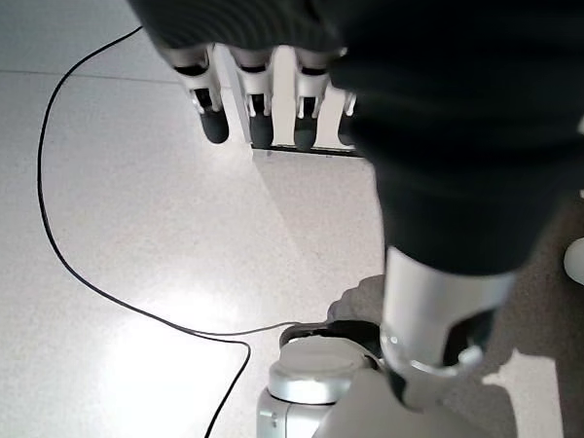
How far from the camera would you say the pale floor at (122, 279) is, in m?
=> Roughly 0.572 m.
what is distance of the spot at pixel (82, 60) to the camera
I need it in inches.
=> 30.4 in or so.
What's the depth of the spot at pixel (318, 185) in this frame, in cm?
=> That's 63.4 cm.
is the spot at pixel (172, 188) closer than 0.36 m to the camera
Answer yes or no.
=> no
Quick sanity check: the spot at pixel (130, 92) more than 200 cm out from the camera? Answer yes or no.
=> no
